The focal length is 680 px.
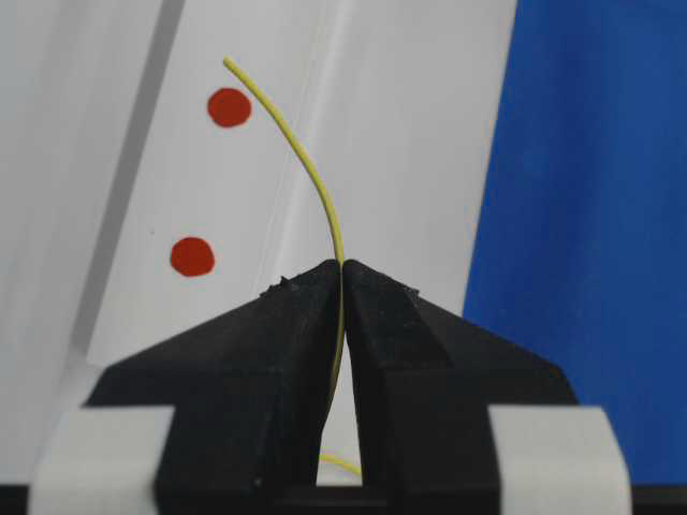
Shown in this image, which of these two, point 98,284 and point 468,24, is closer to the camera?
point 98,284

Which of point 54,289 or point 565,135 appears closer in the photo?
point 54,289

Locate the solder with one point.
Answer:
[311,173]

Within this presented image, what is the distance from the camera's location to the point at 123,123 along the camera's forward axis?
286 millimetres

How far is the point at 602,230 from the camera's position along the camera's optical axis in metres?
0.309

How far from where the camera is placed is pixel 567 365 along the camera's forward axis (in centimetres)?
29.8

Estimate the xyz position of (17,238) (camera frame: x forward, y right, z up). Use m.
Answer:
(0.275, -0.127, 0.006)

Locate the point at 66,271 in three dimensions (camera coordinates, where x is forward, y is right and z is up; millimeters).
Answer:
(275, -107, -8)

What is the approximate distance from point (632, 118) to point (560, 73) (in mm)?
40

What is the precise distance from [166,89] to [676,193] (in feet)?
0.762

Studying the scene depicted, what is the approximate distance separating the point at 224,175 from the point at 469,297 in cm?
11.9

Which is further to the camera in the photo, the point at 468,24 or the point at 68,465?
the point at 468,24

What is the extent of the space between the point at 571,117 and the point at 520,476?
0.284 m

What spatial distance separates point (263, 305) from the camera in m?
0.110

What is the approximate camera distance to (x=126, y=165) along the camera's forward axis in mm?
283

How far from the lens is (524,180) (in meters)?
0.311

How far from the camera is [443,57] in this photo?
31.4 centimetres

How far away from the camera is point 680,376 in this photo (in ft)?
0.975
